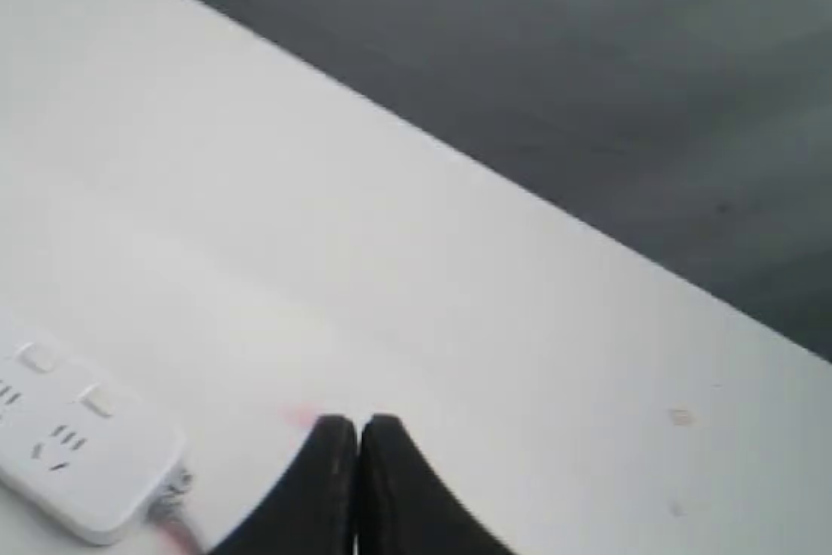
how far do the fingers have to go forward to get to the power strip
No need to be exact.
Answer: 239 millimetres
